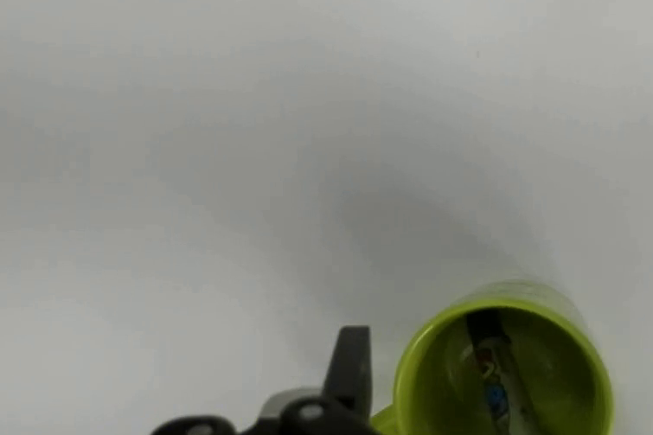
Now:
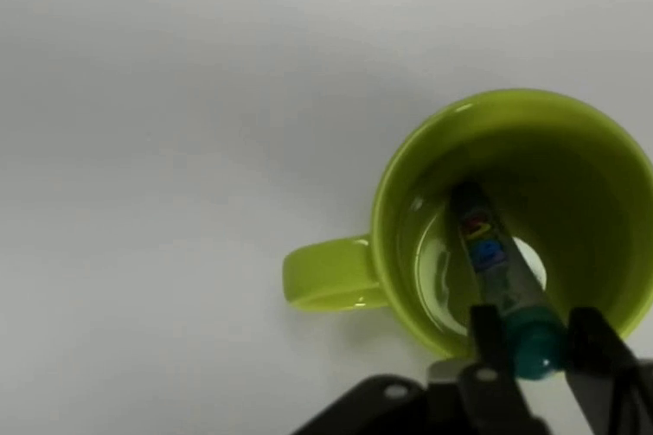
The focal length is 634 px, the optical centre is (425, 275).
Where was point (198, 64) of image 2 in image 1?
[232, 194]
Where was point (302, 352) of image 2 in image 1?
hidden
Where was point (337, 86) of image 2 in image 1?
[341, 203]
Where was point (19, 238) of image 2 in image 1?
[129, 341]
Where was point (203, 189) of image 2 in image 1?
[252, 296]
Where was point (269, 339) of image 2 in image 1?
hidden
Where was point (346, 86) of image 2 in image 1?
[348, 203]
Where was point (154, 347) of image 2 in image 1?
[236, 416]
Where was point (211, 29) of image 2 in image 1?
[237, 164]
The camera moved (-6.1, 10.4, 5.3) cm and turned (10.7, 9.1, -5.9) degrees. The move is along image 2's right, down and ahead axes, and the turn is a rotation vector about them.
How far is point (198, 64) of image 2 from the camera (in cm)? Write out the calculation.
Match in image 1: (232, 194)
Lens distortion: small
Without the rotation = (232, 194) rotated by (-10.7, -9.1, 5.9) degrees = (122, 286)
Disparity in y = 286 - 64 = 222 px
Pixels from centre = 286 - 275 = 11 px
Depth = (focal length * move down - pixels from centre * move ahead) / disparity = (634 * 10.4 - 11 * 5.3) / 222 = (6593.6 - 58.3) / 222 = 6535.3 / 222 = 29.4 cm
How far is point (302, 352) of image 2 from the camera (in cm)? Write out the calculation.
Match in image 1: hidden, so can't triangulate
Depth ≈ 27.9 cm
